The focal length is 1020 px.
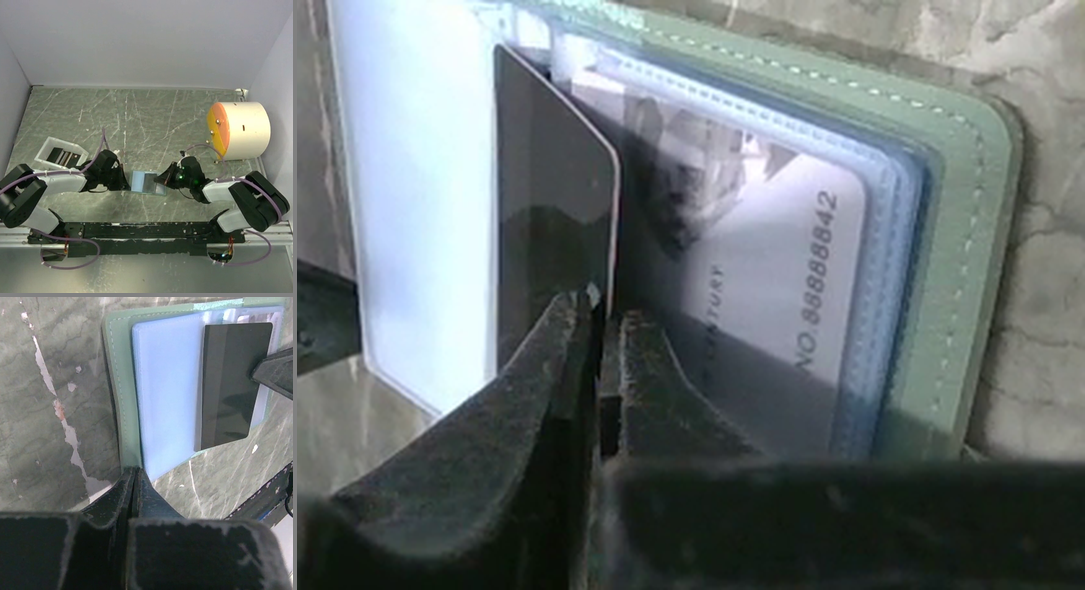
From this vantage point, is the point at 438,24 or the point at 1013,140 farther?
the point at 438,24

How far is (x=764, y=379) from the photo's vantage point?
0.136 meters

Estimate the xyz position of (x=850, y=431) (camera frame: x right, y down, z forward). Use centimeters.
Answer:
(1.9, 1.6, 12.9)

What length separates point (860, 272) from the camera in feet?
0.396

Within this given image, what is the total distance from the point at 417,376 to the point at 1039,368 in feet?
0.475

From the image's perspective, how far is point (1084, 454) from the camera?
0.373 feet

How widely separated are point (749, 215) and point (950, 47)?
3.4cm

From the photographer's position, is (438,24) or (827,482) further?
(438,24)

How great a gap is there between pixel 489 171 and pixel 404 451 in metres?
0.094

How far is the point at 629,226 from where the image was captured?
0.150 metres

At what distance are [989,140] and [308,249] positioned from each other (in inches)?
8.54

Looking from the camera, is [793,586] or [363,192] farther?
[363,192]

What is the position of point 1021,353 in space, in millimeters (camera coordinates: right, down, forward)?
(37, 6, 116)

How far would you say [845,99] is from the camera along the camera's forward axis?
0.397 ft

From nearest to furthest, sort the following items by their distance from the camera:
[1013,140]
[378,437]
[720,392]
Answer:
1. [1013,140]
2. [720,392]
3. [378,437]

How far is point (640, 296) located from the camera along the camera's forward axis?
0.499 ft

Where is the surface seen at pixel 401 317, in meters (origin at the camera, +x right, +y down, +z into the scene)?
(-0.062, 0.005, 0.218)

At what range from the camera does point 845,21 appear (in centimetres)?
12.0

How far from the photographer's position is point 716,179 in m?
0.135

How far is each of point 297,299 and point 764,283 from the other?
0.442ft

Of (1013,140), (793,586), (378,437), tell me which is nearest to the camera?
(793,586)

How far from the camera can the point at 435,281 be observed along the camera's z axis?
8.00 inches

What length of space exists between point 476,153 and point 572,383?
3.17 inches
